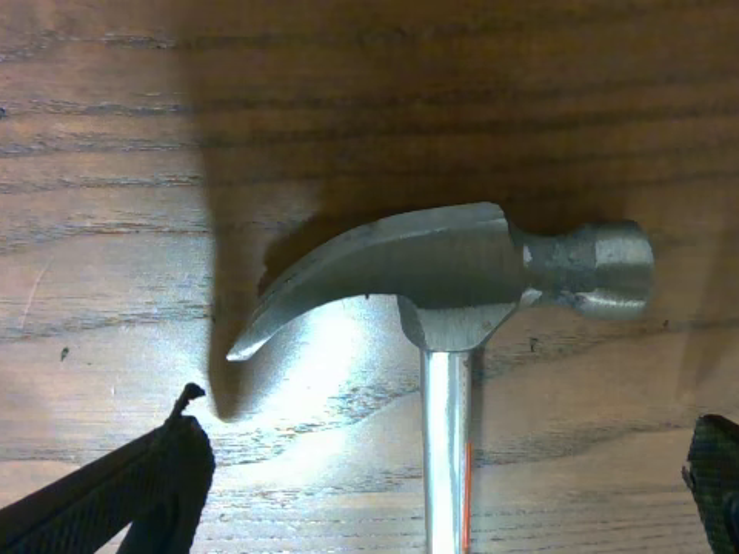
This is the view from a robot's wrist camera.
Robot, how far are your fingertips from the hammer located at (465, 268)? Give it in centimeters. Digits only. 4.1
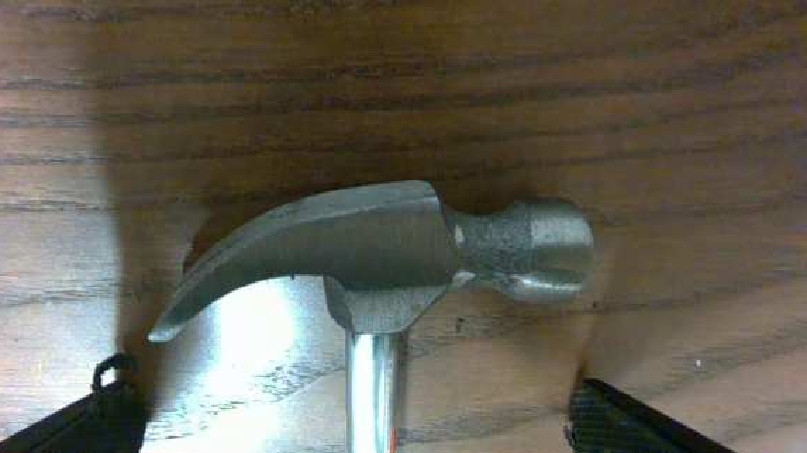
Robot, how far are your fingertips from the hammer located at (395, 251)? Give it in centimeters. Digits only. 4.6
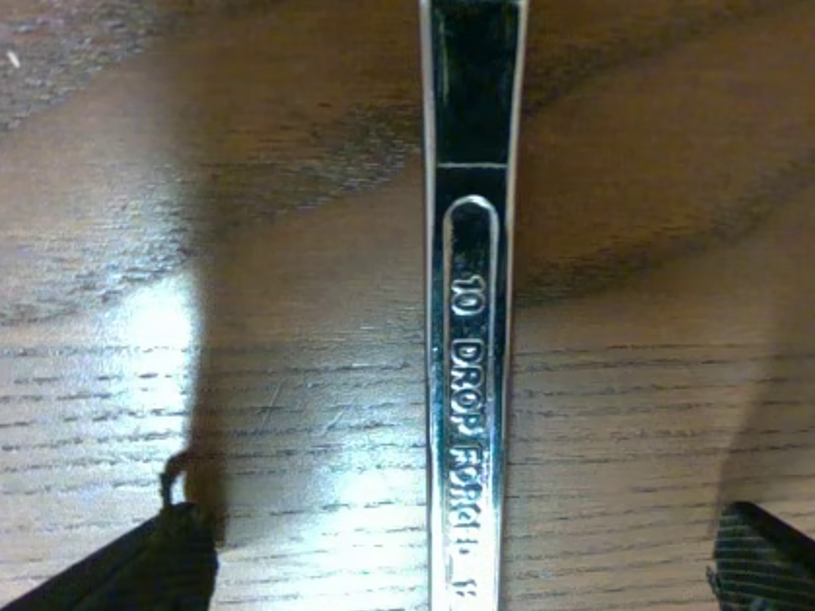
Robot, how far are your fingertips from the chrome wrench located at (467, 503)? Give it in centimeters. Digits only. 1.2
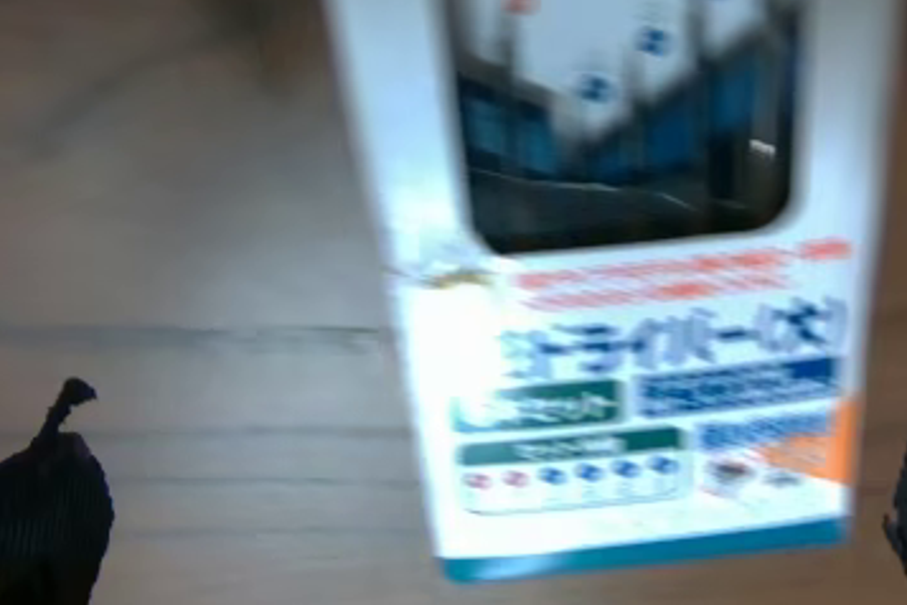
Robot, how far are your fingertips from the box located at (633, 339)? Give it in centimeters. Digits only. 4.2
